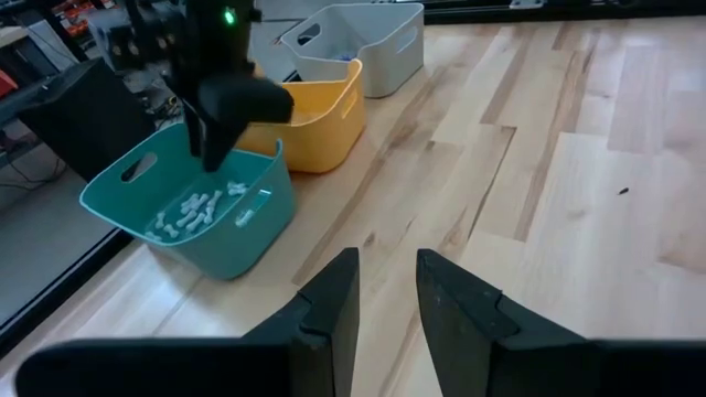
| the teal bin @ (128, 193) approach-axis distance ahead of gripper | 0.29m |
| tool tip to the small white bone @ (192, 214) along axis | 0.29m |
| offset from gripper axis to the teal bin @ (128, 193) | left: 0.27m and down: 0.07m |
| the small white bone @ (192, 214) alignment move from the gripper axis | left: 0.20m and down: 0.10m |
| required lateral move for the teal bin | left |
